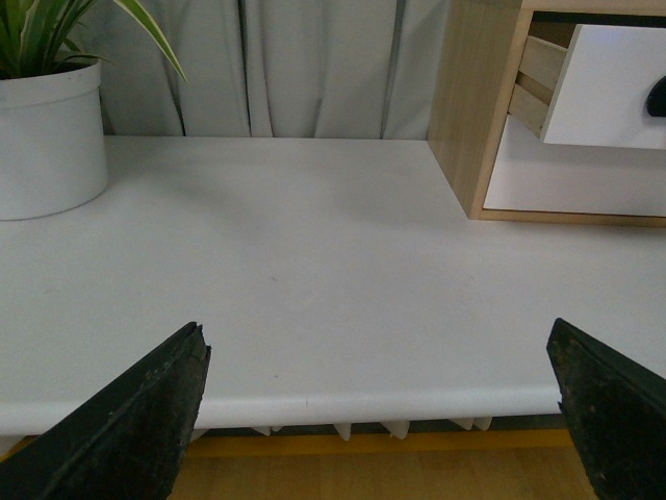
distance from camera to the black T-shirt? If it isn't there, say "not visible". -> not visible
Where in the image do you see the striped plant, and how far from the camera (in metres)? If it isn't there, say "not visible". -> x=40, y=40, 0.407m
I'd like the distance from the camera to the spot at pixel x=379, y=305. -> ~0.329m.
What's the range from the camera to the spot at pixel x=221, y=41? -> ~0.571m.
